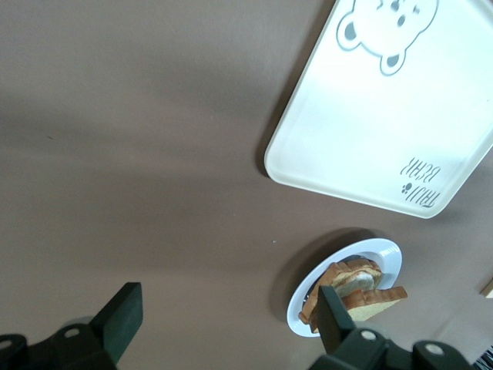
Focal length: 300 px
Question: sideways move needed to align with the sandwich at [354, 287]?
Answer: 17.4 centimeters to the right

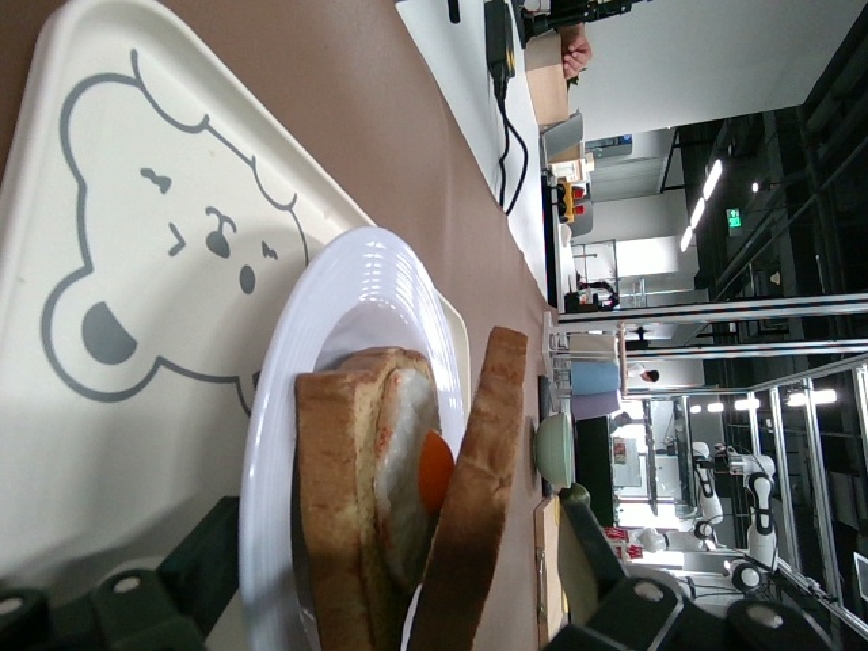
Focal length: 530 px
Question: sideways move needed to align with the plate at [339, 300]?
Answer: 2.4 centimeters to the left

